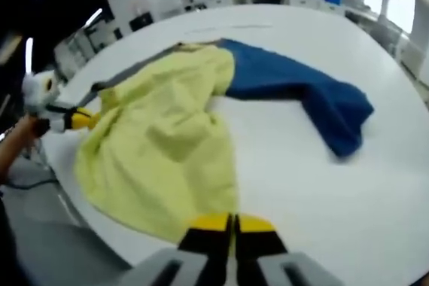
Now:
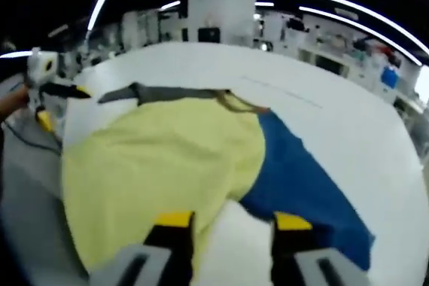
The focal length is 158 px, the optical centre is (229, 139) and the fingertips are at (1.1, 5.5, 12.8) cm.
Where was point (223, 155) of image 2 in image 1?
[201, 72]
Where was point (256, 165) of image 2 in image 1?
[230, 69]
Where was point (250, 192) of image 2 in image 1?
[232, 86]
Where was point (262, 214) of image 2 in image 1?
[251, 96]
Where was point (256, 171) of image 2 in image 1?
[231, 72]
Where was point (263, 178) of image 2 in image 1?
[239, 75]
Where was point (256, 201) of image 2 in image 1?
[241, 89]
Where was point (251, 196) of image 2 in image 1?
[235, 87]
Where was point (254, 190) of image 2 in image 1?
[235, 82]
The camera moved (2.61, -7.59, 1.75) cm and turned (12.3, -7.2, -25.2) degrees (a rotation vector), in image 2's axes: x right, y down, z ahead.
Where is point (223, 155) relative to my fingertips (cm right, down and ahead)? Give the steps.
Same point in image 1: (201, 72)
Lens distortion: too large to triangulate
Depth by eye ~ 22.9 cm
Right of the camera = (x - centre x) * depth / focal length = (223 - 229) * 22.9 / 158 = -0.9 cm
Down from the camera = (y - centre y) * depth / focal length = (155 - 139) * 22.9 / 158 = 2.3 cm
Offset = (right, down, depth) - fingertips = (-0.9, 2.3, 22.9) - (1.1, 5.5, 12.8) = (-2.0, -3.2, 10.1) cm
Between the fingers? no
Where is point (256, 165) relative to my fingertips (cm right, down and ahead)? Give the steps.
Same point in image 1: (230, 69)
Lens distortion: too large to triangulate
Depth by eye ~ 21.5 cm
Right of the camera = (x - centre x) * depth / focal length = (256 - 229) * 21.5 / 158 = 3.7 cm
Down from the camera = (y - centre y) * depth / focal length = (165 - 139) * 21.5 / 158 = 3.5 cm
Offset = (right, down, depth) - fingertips = (3.7, 3.5, 21.5) - (1.1, 5.5, 12.8) = (2.6, -2.0, 8.7) cm
Between the fingers? no
